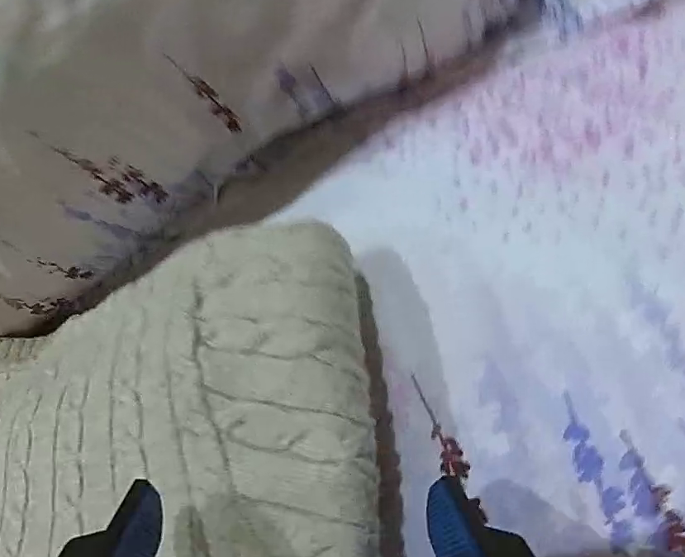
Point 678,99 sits 0.17 meters from the camera.
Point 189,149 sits 0.22 meters from the camera.
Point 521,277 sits 0.16 meters from the camera.
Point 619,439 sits 0.12 meters from the camera.
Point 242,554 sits 0.11 meters from the camera.
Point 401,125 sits 0.23 meters from the camera.
